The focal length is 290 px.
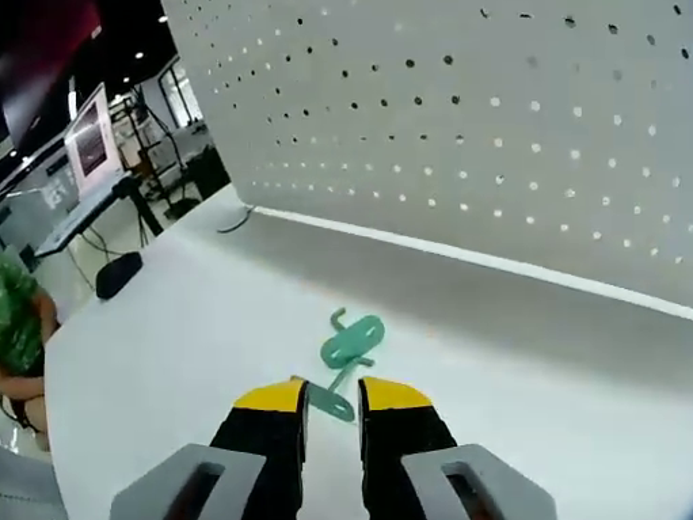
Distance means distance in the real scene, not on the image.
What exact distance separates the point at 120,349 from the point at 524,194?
0.396 meters

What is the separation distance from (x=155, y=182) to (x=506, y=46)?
15.403 ft

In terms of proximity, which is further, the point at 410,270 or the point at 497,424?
the point at 410,270

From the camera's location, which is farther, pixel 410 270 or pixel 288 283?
pixel 288 283

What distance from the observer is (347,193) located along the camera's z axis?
257 mm

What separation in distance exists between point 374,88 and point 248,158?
198 mm

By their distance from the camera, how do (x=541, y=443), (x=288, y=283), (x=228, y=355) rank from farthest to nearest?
1. (x=288, y=283)
2. (x=228, y=355)
3. (x=541, y=443)

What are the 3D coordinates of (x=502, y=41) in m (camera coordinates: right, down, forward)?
(0.086, -0.114, 0.102)

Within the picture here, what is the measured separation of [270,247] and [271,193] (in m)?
0.072

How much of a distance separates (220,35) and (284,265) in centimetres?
25.0

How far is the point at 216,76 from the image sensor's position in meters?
0.246

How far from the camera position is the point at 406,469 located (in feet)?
0.186

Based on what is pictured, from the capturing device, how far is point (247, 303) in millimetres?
248

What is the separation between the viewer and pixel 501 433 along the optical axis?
0.381 ft

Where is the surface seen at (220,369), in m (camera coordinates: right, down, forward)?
(-0.096, 0.086, 0.194)

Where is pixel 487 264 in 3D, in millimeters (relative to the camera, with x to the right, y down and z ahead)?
(113, 4, 210)

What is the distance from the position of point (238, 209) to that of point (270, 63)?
0.258m

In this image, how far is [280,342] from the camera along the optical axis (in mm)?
204

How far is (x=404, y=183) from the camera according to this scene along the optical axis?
0.213 metres

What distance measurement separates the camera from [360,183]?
240 millimetres

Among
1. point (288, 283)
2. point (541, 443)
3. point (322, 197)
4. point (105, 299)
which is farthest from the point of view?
point (105, 299)

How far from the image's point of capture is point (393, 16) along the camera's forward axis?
0.409 feet

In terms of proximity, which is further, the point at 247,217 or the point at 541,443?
the point at 247,217
